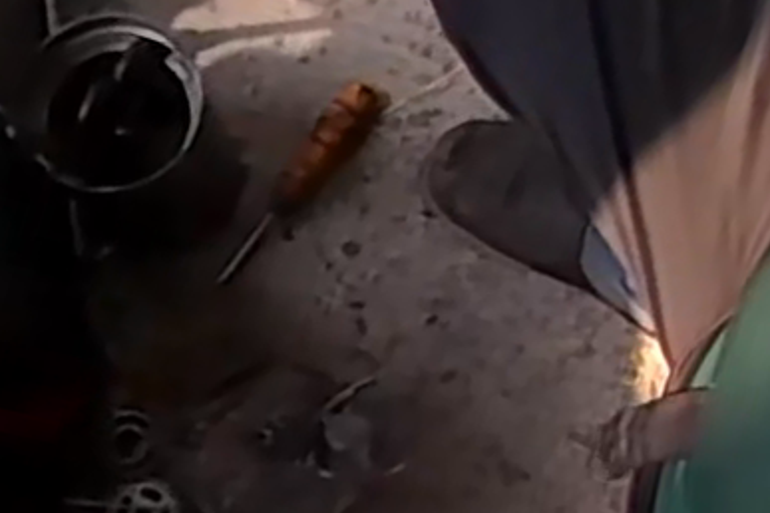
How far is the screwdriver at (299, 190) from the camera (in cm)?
97.3
